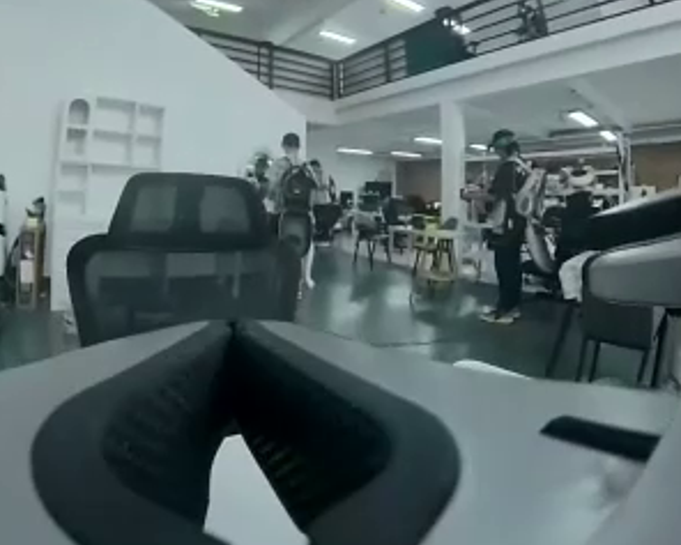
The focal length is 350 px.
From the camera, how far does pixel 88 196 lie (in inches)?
102.69

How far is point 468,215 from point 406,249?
197.6cm

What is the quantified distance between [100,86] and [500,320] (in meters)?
4.628

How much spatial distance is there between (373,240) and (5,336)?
206.24 inches

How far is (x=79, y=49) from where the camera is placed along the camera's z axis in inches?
88.49

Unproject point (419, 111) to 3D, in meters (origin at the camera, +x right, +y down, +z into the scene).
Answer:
(1.435, -2.554, 5.535)

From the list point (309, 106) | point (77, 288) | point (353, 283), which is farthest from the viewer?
point (309, 106)

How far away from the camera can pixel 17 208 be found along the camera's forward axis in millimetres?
2298

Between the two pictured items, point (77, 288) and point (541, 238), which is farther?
point (541, 238)

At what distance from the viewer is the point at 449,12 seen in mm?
4714

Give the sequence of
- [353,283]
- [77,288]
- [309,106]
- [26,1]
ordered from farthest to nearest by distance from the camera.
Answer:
[309,106], [353,283], [26,1], [77,288]

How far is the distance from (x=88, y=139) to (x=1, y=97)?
101.5cm

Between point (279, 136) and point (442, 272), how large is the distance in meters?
2.699

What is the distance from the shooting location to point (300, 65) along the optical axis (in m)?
6.172

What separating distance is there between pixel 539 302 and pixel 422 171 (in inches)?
218.08

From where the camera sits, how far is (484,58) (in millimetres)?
4168

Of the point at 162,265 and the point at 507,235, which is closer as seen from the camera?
the point at 162,265

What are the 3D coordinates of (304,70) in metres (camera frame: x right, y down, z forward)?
(-0.547, -4.025, 6.272)

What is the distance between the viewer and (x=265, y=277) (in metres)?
0.820

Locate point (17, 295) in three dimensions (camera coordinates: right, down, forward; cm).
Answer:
(-264.2, 42.5, 225.6)

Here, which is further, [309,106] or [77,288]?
[309,106]

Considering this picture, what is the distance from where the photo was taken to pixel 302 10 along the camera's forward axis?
7251mm

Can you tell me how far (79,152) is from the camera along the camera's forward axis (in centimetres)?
246.6
